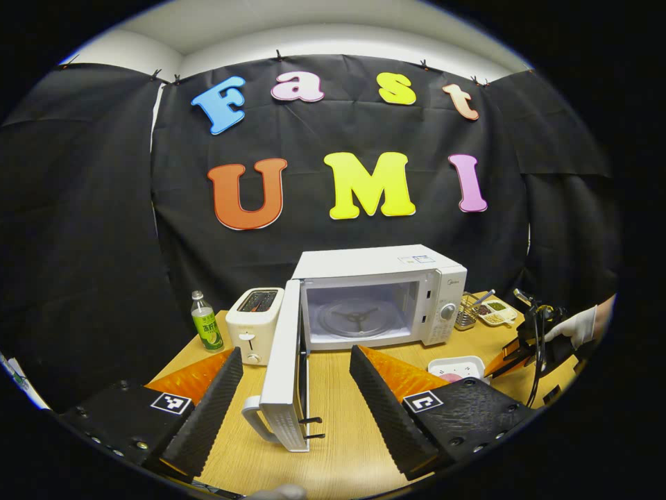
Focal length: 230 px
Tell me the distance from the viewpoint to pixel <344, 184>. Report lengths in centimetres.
That's 78.3 centimetres.

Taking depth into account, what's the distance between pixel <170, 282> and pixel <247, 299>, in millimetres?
About 460 millimetres, straight-line.

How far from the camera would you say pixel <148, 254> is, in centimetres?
Close to 60.6 centimetres.

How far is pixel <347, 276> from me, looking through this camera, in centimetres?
Roughly 44.1 centimetres.

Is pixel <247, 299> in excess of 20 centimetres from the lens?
yes

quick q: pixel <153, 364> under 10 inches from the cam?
no

